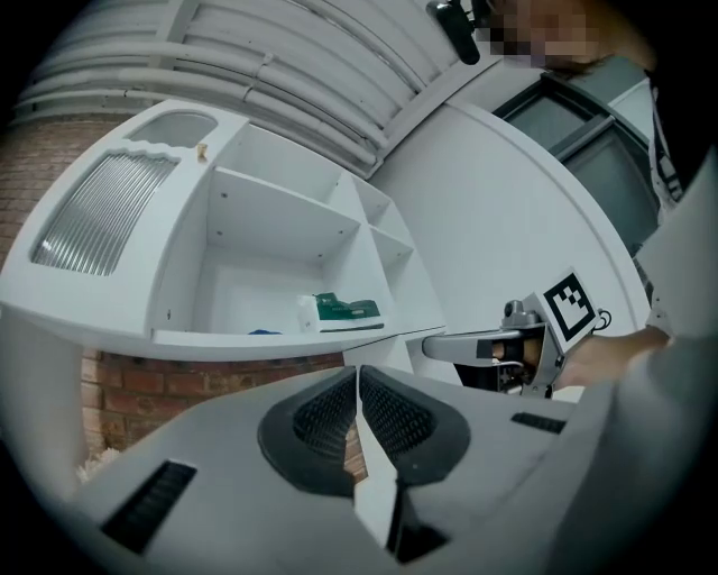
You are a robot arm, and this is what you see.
Operator: The pack at (x=342, y=312) is how far from the camera? Tell me briefly.
Robot: Around 30.7 cm.
Operator: Can you measure pixel (x=355, y=213) to the pack at (x=342, y=312)? Tell me briefly.
Robot: It comes to 35.1 cm.
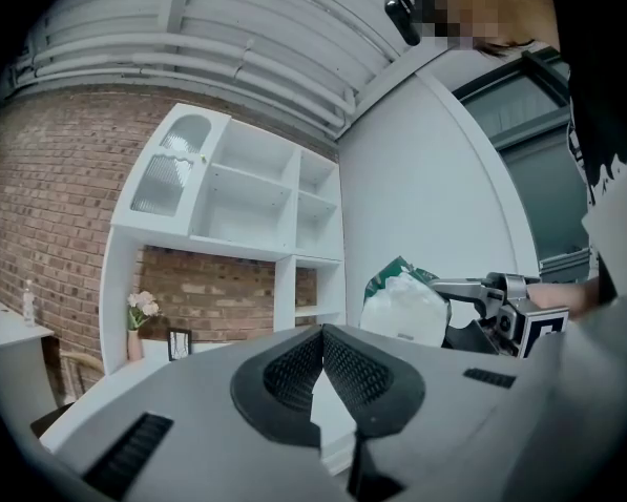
Operator: Pixel (x=256, y=270) is how far from the camera? Tell me briefly.
Robot: Around 88.2 cm.
Operator: Can you measure pixel (x=399, y=328) to the pack at (x=406, y=304)? Tell me briefly.
Robot: It comes to 2.7 cm.
